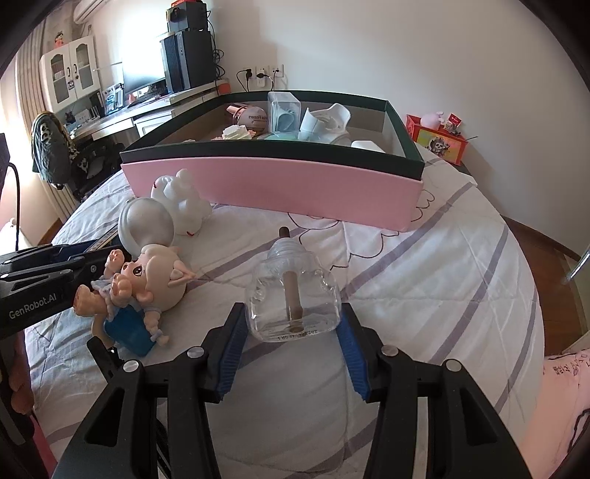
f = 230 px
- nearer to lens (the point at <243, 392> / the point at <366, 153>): the point at <243, 392>
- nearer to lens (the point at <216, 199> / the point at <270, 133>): the point at <216, 199>
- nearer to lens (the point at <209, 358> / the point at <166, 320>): the point at <209, 358>
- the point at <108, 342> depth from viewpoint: 9.1cm
